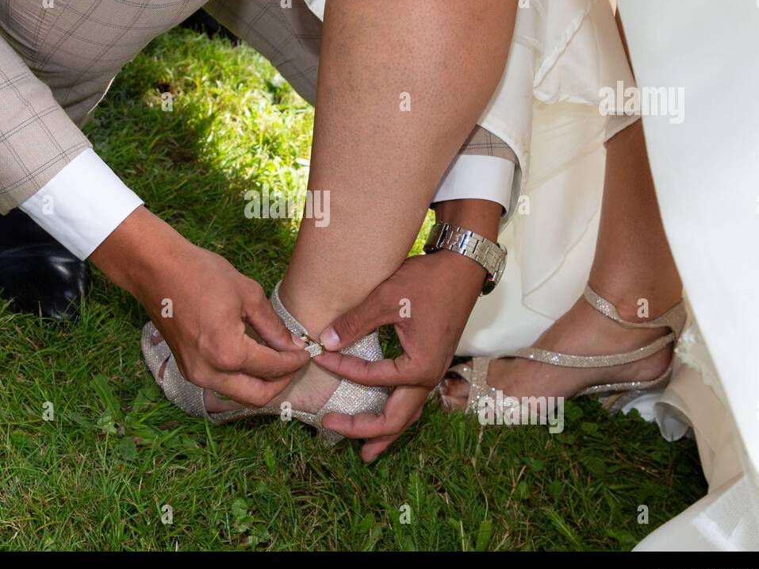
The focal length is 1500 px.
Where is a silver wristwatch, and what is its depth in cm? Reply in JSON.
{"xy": [469, 251], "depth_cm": 127.0}
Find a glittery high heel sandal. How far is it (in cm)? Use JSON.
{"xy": [337, 401], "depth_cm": 127.7}
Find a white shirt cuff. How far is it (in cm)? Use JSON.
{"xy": [82, 204], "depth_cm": 116.1}
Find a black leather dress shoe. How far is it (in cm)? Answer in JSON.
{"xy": [21, 255], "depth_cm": 139.2}
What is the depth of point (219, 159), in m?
1.625
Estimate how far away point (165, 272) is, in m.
1.168
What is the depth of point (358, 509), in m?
1.270
